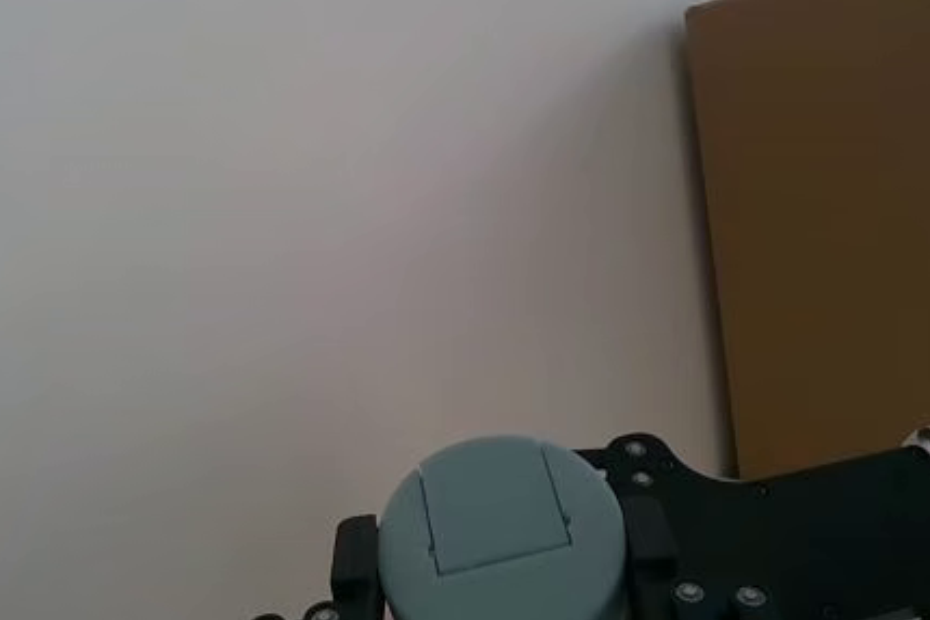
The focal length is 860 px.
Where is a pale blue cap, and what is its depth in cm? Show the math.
Location: (502, 538)
Edge pixels: (381, 570), (621, 570)
Size in the image = 621 - 381 = 240 px
Actual size: about 4.9 cm
Distance from the camera = focal length * actual size / size in the image = 860 * 4.9 / 240 = 17.6 cm
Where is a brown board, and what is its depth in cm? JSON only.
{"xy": [898, 268], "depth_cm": 77.5}
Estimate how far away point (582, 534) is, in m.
0.18
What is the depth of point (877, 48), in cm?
75.7
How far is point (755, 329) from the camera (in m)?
0.88
